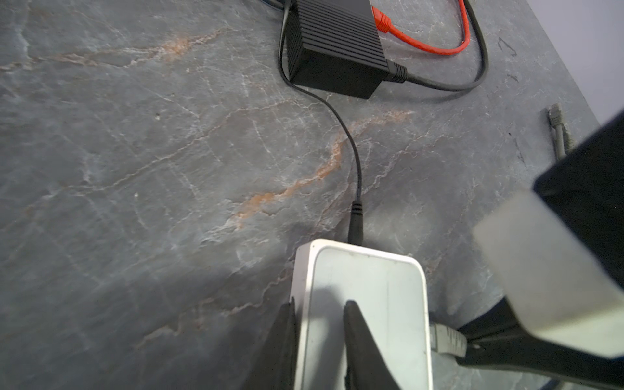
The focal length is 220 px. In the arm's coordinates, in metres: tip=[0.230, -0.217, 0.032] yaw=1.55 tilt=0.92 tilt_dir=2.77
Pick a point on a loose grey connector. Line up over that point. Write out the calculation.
Loose grey connector: pixel (555, 116)
Going straight down, the gripper lands at: (314, 318)
Offset right in the image: about 0.376 m
Offset up in the image: about 0.220 m
Image right, in the arm's axes = (cos(yaw), sin(yaw)) = (cos(1.55), sin(1.55)) = (0.021, 1.000)
Image up, in the arm's axes = (-sin(yaw), cos(yaw)) = (-1.000, 0.021)
Move = offset right * image right + offset up * image up = 0.376 * (0.021, 1.000) + 0.220 * (-1.000, 0.021) = (-0.212, 0.381) m
Target = tip + move = (0.230, -0.217) + (-0.212, 0.381) = (0.018, 0.164) m
Distance to move = sqrt((-0.212)^2 + 0.381^2) = 0.436 m
Lined up before moving (within 0.02 m)? 0.436 >= 0.02, so no
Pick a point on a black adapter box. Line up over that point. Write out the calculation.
Black adapter box: pixel (337, 44)
Going straight down, the gripper lands at: (314, 318)
Offset right in the image: about 0.012 m
Offset up in the image: about 0.150 m
Image right, in the arm's axes = (cos(yaw), sin(yaw)) = (cos(1.55), sin(1.55)) = (0.021, 1.000)
Image up, in the arm's axes = (-sin(yaw), cos(yaw)) = (-1.000, 0.021)
Move = offset right * image right + offset up * image up = 0.012 * (0.021, 1.000) + 0.150 * (-1.000, 0.021) = (-0.150, 0.015) m
Target = tip + move = (0.230, -0.217) + (-0.150, 0.015) = (0.080, -0.202) m
Distance to move = sqrt((-0.150)^2 + 0.015^2) = 0.151 m
Lined up before moving (within 0.02 m)? 0.151 >= 0.02, so no
